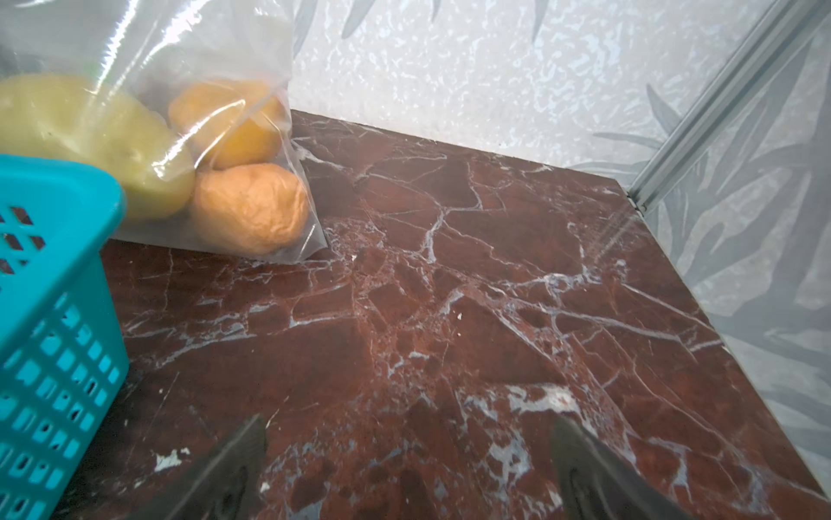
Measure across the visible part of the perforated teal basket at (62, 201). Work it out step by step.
True span ≈ 13.8 cm
Opposite edges: (64, 161), (64, 489)
Apparent span = 489 − 161 = 328 px
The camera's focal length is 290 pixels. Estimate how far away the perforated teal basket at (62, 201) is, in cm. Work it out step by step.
Depth = focal length × true span ÷ apparent span = 290 × 13.8 ÷ 328 = 12.2 cm
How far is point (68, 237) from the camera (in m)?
0.104
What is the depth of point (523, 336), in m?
0.235
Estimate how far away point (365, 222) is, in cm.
29.2
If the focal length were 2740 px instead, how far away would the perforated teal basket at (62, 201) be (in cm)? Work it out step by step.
Depth = focal length × true span ÷ apparent span = 2740 × 13.8 ÷ 328 = 115.3 cm
